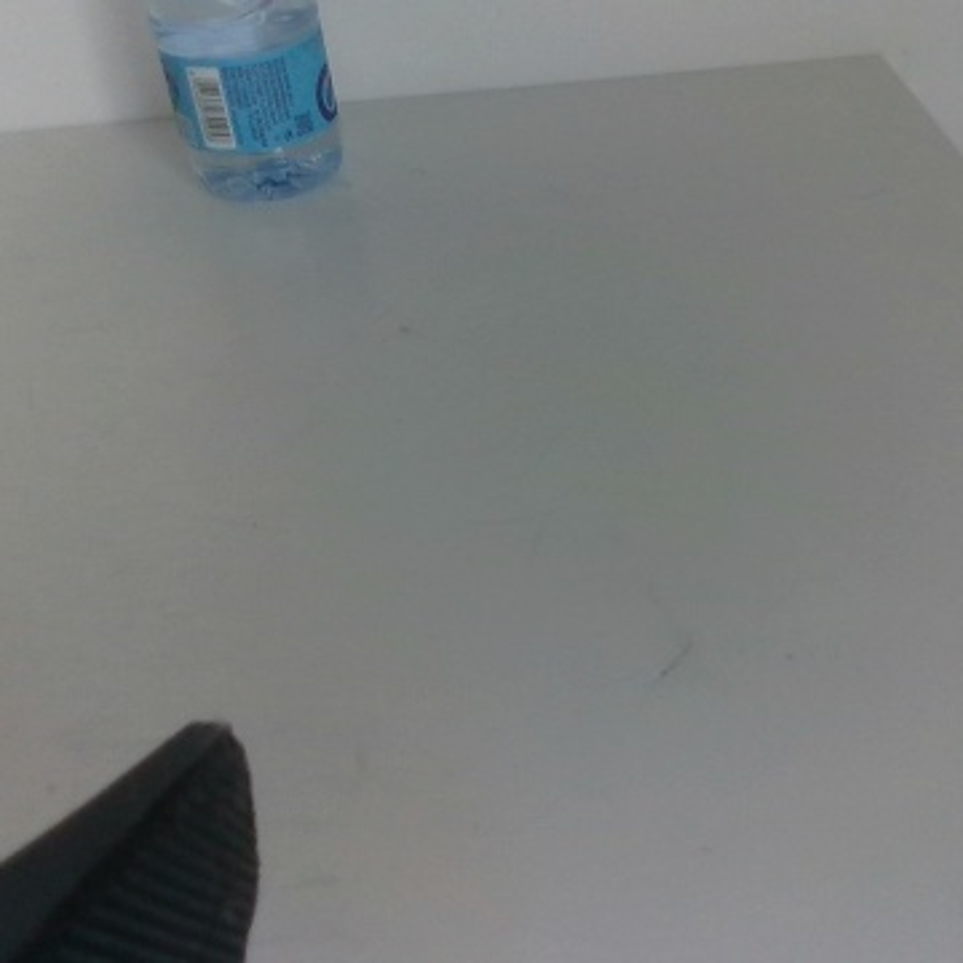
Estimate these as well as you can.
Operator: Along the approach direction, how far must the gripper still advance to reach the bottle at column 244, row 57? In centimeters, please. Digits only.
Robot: 41.3
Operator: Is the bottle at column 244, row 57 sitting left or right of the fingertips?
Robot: left
